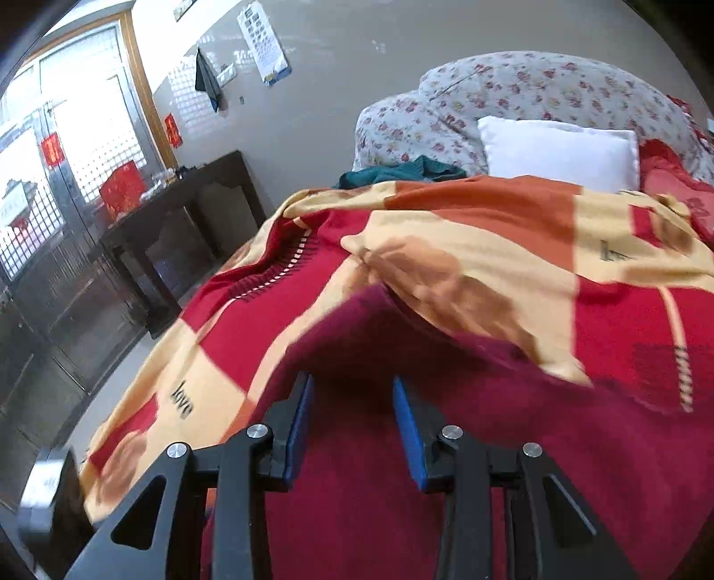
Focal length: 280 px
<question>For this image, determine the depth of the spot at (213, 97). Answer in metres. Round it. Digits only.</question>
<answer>1.09</answer>
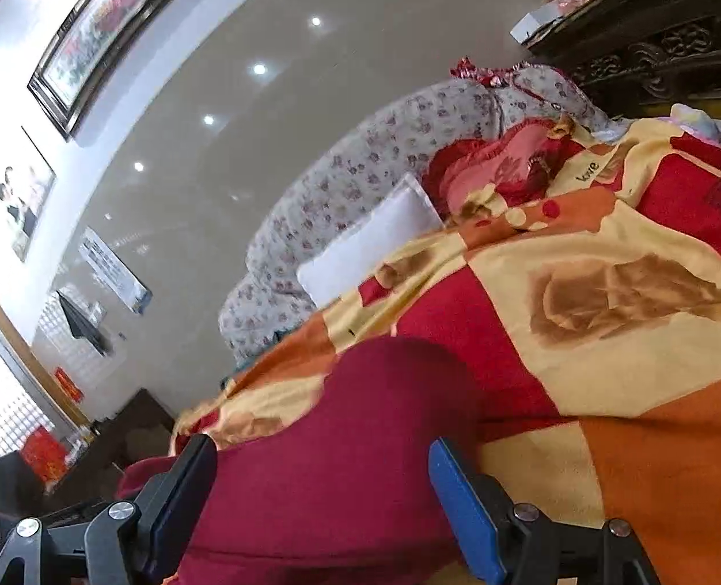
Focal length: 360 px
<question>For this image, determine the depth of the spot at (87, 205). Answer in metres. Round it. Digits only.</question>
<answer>1.33</answer>
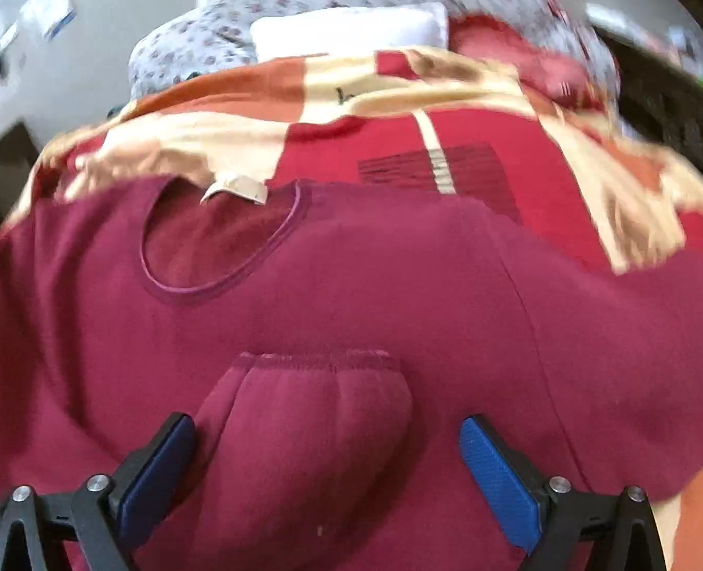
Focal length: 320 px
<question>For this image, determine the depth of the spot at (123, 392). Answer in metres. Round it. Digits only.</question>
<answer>0.12</answer>
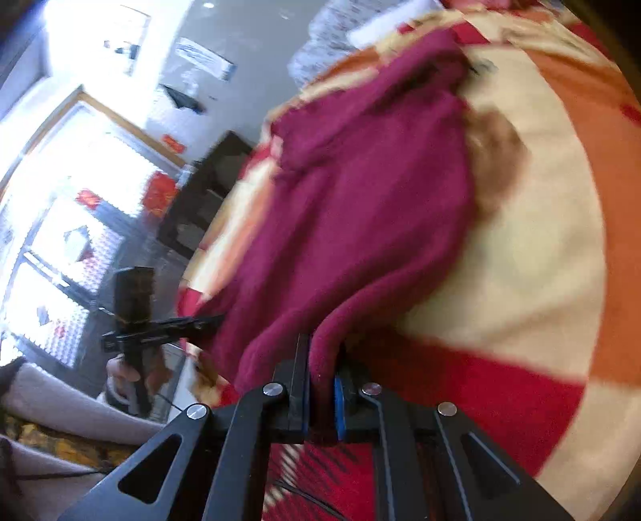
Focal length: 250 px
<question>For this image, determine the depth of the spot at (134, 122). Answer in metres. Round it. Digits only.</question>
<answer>1.69</answer>
